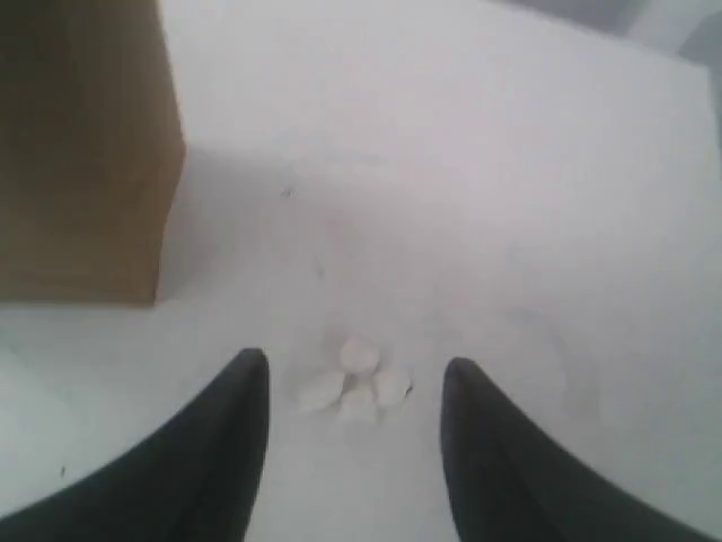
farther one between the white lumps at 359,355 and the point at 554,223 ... The point at 554,223.
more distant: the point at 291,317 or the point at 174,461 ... The point at 291,317.
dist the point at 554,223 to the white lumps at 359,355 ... 0.203 m.
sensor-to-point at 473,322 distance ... 0.400 m.
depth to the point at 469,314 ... 0.403 m.
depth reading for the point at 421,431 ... 0.358 m.
